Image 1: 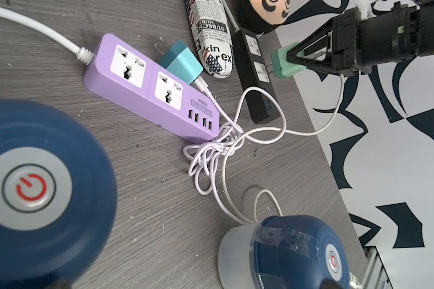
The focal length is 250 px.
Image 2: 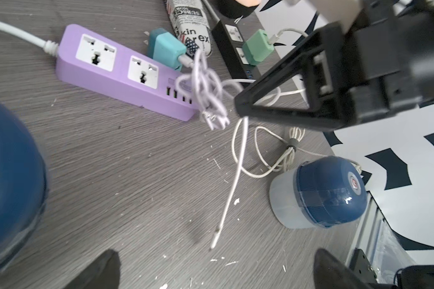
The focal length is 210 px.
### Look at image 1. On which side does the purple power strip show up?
left

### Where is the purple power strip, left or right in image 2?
left

